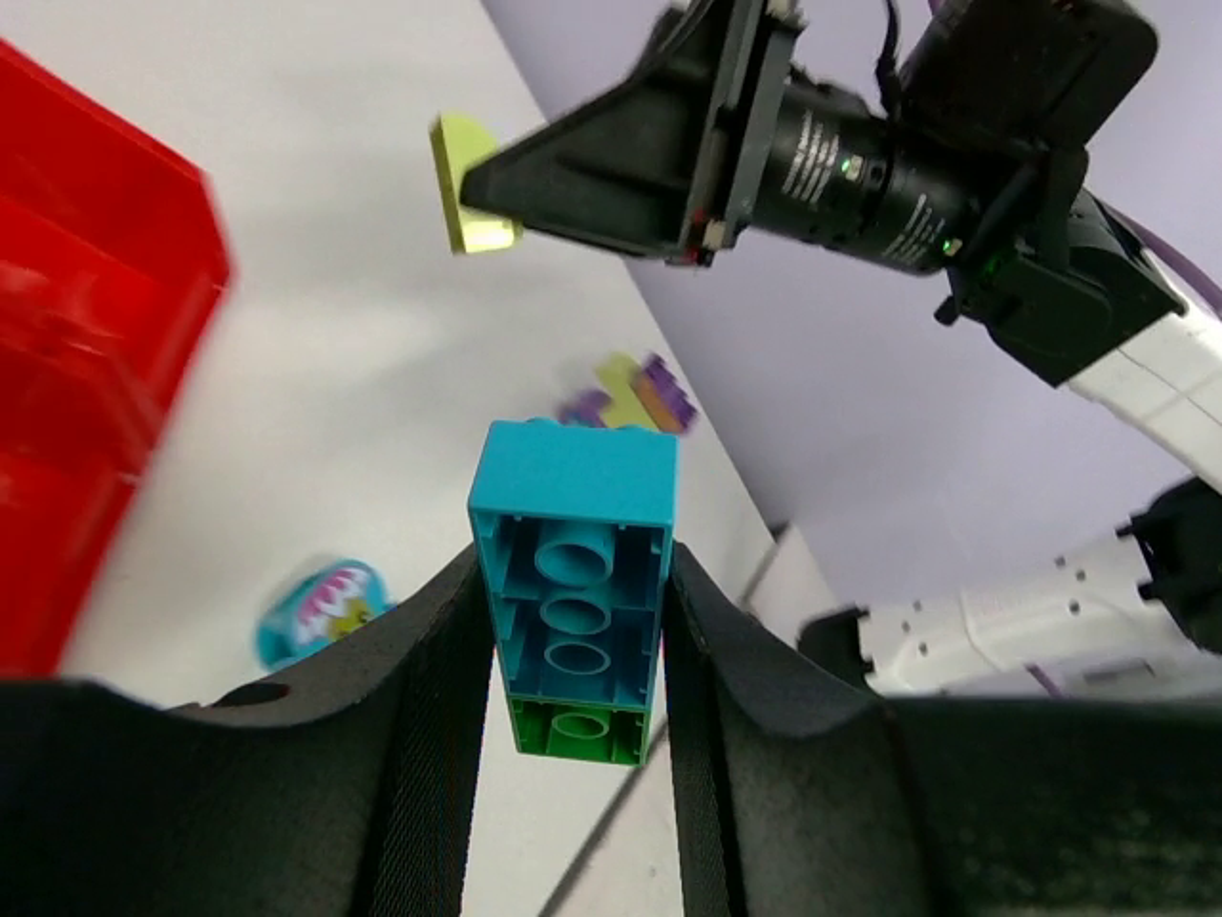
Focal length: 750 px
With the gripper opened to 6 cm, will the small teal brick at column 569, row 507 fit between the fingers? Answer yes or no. Yes
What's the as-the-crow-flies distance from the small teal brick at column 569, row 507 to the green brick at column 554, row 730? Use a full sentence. The direct distance between the small teal brick at column 569, row 507 and the green brick at column 554, row 730 works out to 8.1 cm.
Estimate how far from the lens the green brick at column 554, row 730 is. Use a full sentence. Relative to the camera, the green brick at column 554, row 730 sits at a depth of 16.6 cm.
